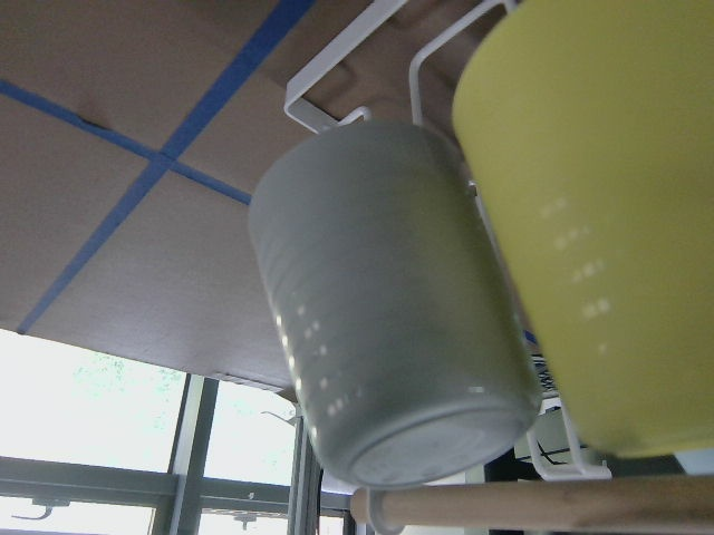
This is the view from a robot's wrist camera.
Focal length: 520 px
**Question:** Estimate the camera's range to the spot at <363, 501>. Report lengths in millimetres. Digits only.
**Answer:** 193

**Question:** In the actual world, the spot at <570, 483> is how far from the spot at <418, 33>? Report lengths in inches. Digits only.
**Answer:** 6.6

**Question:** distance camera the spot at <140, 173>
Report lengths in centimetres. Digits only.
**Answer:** 29.4

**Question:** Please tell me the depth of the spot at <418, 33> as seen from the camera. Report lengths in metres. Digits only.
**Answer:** 0.205

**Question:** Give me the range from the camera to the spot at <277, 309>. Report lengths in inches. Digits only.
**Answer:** 5.5

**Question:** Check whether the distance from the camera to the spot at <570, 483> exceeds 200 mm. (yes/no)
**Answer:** No

